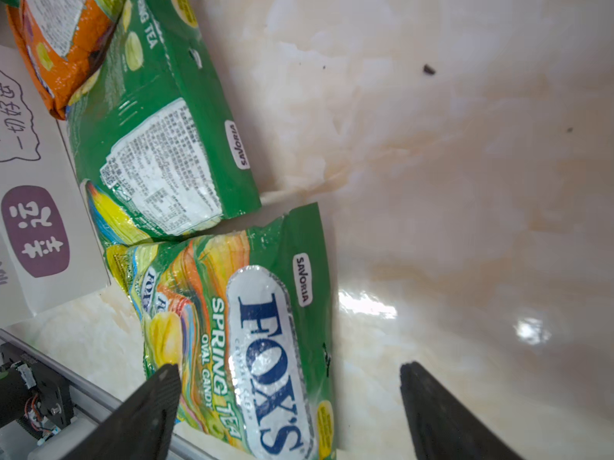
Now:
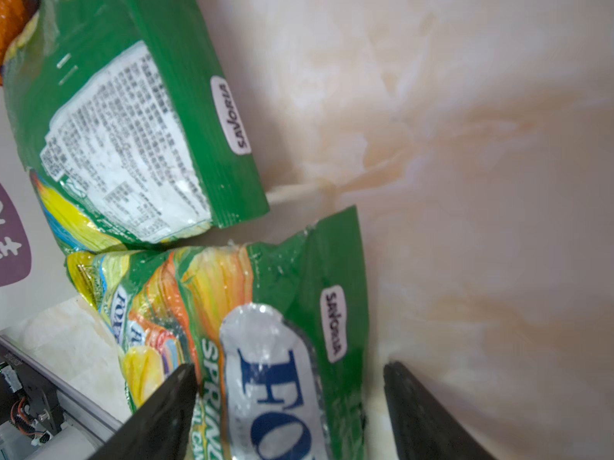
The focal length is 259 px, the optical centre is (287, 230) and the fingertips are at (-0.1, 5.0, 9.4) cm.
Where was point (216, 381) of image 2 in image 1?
[222, 327]
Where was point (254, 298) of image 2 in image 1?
[250, 262]
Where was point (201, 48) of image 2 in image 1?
[219, 102]
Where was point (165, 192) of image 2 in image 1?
[190, 195]
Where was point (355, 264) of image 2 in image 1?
[318, 240]
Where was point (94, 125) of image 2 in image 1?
[145, 150]
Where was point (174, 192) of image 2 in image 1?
[197, 194]
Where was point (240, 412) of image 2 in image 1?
[239, 343]
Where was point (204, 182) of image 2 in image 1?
[218, 187]
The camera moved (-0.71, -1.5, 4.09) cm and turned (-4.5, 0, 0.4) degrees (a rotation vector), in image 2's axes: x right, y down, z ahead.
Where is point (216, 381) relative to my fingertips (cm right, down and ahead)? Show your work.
Same point in image 1: (222, 327)
Lens distortion: small
Corrected for the turn = (222, 327) rotated by (4.5, 0, -0.4) degrees = (224, 305)
Shift in y = 305 − 381 = -76 px
Pixels from centre = 305 − 230 = 75 px
Depth = (focal length × move down − pixels from centre × move ahead) / shift = (259 × (-1.5) − 75 × 4.09) / (-76) = (-388.5 − 306.75) / (-76) = -695.25 / (-76) = 9.1 cm
Right of the camera ≈ -2.5 cm
Down from the camera ≈ 5.0 cm
Offset = (right, down, depth) − fingertips = (-2.5, 5.0, 9.1) − (-0.1, 5.0, 9.4) = (-2.4, 0.0, -0.3) cm
Between the fingers? maybe
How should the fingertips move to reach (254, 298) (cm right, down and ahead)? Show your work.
Same point in image 1: (250, 262)
Lens distortion: small
Corrected for the turn = (250, 262) rotated by (4.5, 0, -0.4) degrees = (250, 242)
Shift in y = 242 − 298 = -56 px
Pixels from centre = 242 − 230 = 12 px
Depth = (focal length × move down − pixels from centre × move ahead) / shift = (259 × (-1.5) − 12 × 4.09) / (-56) = (-388.5 − 49.08) / (-56) = -437.58 / (-56) = 7.8 cm
Right of the camera = (x − centre x) × depth / focal length = (254 − 287) × 7.8 / 259 = -1.0 cm
Down from the camera = (y − centre y) × depth / focal length = (298 − 230) × 7.8 / 259 = 2.0 cm
Offset = (right, down, depth) − fingertips = (-1.0, 2.0, 7.8) − (-0.1, 5.0, 9.4) = (-0.9, -3.0, -1.6) cm
Between the fingers? no
